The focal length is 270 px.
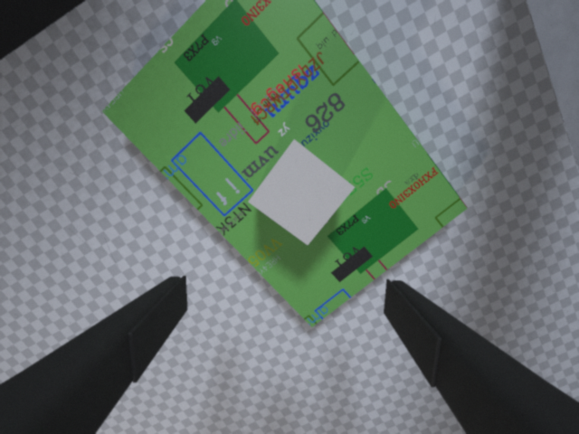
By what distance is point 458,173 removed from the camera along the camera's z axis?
0.752 ft

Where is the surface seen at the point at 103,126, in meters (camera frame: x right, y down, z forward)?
(-0.150, -0.073, 0.219)

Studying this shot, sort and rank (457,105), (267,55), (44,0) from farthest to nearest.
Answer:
(44,0), (457,105), (267,55)

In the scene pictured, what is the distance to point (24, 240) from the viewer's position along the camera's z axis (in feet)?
0.787

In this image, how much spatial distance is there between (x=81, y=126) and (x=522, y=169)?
1.198 ft

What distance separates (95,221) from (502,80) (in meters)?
0.355

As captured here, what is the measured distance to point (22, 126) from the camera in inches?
8.59

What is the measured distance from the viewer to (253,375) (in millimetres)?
273

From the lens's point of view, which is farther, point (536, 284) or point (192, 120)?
point (536, 284)

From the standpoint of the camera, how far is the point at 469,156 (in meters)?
0.226

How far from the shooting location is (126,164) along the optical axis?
226 mm

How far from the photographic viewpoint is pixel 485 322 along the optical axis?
262 mm

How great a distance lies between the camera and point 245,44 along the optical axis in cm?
18.4

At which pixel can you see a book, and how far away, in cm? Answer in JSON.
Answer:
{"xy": [248, 118], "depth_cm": 19.5}

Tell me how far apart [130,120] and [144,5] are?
8.7cm

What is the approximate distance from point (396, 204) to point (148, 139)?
191mm

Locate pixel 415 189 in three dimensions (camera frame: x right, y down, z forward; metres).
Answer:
(0.096, -0.021, 0.207)

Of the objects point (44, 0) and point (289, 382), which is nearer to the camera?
point (289, 382)

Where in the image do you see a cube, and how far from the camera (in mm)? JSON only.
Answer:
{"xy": [300, 193], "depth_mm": 161}
